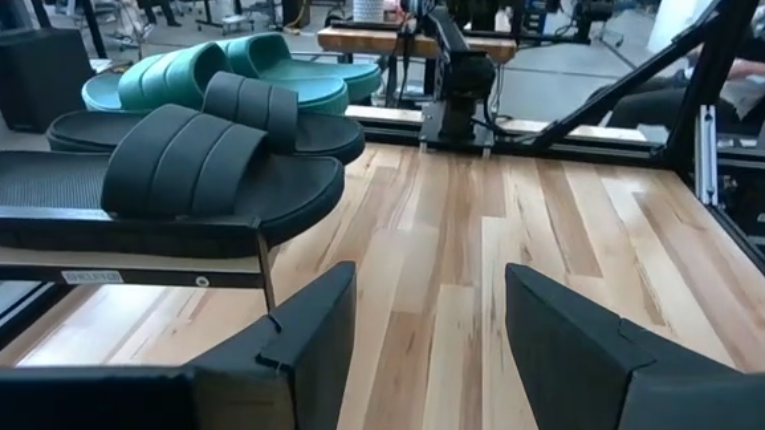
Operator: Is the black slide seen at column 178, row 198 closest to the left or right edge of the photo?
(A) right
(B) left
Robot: B
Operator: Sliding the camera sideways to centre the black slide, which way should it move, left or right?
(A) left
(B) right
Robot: A
